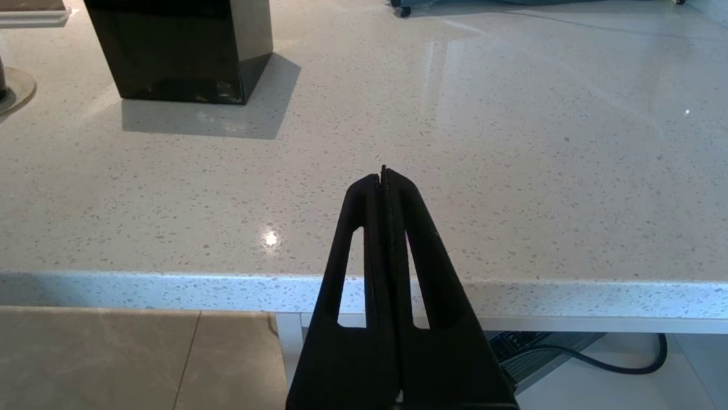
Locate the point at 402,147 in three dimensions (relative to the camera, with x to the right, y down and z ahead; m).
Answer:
(0.031, -0.047, 0.367)

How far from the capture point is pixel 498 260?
28.4 cm

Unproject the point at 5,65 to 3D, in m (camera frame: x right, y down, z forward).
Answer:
(-0.395, -0.154, 0.467)

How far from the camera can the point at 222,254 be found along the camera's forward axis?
0.909 ft

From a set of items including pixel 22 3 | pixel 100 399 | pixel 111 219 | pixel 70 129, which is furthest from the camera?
pixel 100 399

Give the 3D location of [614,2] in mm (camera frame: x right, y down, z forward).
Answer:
(359, -291, 647)

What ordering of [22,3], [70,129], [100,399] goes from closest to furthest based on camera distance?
1. [70,129]
2. [22,3]
3. [100,399]

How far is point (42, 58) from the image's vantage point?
47.9cm

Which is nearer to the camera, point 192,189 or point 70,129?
point 192,189

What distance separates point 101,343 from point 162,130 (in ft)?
3.541

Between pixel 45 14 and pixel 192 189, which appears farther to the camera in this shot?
pixel 45 14

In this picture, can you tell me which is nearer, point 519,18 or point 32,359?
point 519,18

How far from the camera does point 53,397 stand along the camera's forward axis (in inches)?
42.65

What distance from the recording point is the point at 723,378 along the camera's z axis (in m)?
0.985

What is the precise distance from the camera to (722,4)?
0.608m

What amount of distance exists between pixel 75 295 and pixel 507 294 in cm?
27.2

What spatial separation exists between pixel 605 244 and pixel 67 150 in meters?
0.412

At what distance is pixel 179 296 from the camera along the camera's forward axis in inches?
10.76

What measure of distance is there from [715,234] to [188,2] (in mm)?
423

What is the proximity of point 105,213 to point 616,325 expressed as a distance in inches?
14.02

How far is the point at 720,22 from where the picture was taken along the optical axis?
0.602 m

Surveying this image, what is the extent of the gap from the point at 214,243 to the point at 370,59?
29.3 centimetres

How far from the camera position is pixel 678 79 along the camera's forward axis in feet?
1.566
